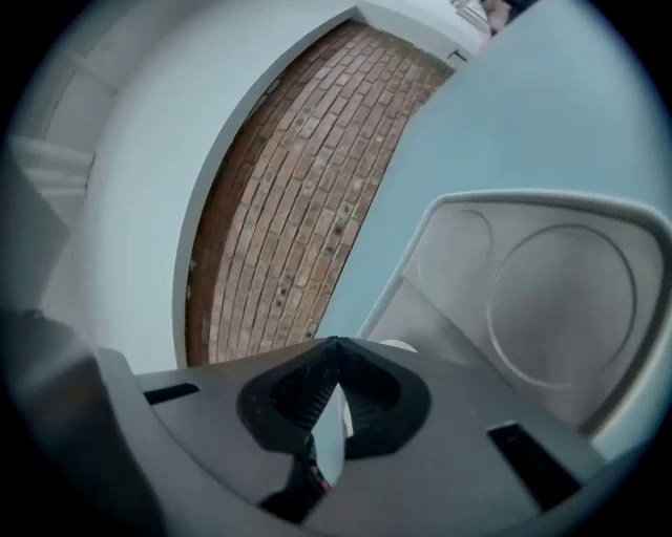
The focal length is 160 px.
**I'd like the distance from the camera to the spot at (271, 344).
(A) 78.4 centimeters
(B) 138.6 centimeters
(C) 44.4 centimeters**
(A) 78.4 centimeters

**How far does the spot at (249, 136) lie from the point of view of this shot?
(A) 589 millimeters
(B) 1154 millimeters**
(A) 589 millimeters

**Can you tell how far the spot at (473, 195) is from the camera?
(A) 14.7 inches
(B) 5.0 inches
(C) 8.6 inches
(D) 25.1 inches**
(B) 5.0 inches

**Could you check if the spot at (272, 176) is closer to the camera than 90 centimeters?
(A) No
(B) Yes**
(B) Yes

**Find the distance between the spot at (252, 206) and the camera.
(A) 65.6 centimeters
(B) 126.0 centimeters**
(A) 65.6 centimeters

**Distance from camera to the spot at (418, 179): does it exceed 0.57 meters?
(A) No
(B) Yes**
(A) No

